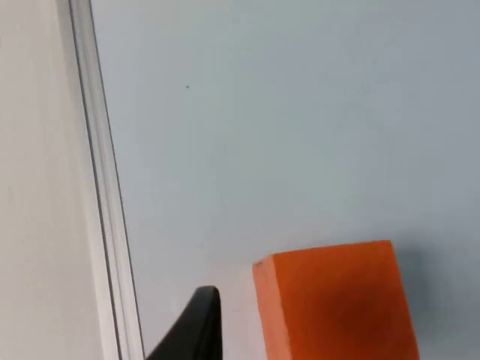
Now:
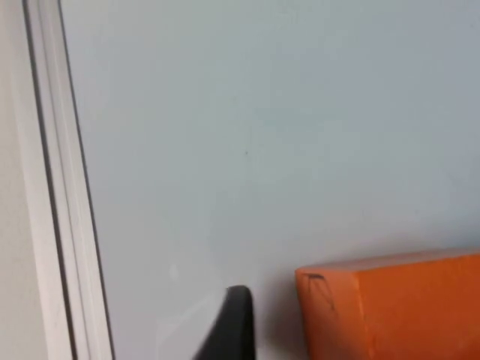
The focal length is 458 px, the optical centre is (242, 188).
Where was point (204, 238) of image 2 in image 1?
[192, 242]
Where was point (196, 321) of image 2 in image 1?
[187, 295]
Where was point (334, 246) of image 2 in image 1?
[277, 247]
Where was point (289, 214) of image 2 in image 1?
[248, 227]
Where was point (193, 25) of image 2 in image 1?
[185, 104]
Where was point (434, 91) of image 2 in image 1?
[345, 145]
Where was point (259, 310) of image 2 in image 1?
[228, 288]
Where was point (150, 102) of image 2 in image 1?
[157, 155]
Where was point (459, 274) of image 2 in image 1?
[331, 253]
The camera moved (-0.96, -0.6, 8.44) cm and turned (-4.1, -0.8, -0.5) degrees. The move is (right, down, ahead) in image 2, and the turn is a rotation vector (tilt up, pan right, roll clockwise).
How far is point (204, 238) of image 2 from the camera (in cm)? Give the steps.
Same point in image 1: (192, 242)
Lens distortion: small
Corrected for the turn = (192, 242) rotated by (4.1, 0.8, 0.5) degrees = (198, 209)
Shift in y = 209 - 238 = -29 px
Pixels from centre = 209 - 188 = 21 px
Depth = (focal length * move down - pixels from centre * move ahead) / shift = (458 * (-0.6) - 21 * 8.44) / (-29) = (-274.8 - 177.24) / (-29) = -452.04 / (-29) = 15.6 cm
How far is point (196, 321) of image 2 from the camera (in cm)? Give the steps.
Same point in image 1: (187, 295)
Lens distortion: small
Corrected for the turn = (187, 295) rotated by (4.1, 0.8, 0.5) degrees = (193, 260)
Shift in y = 260 - 321 = -61 px
Pixels from centre = 260 - 188 = 72 px
Depth = (focal length * move down - pixels from centre * move ahead) / shift = (458 * (-0.6) - 72 * 8.44) / (-61) = (-274.8 - 607.68) / (-61) = -882.48 / (-61) = 14.5 cm
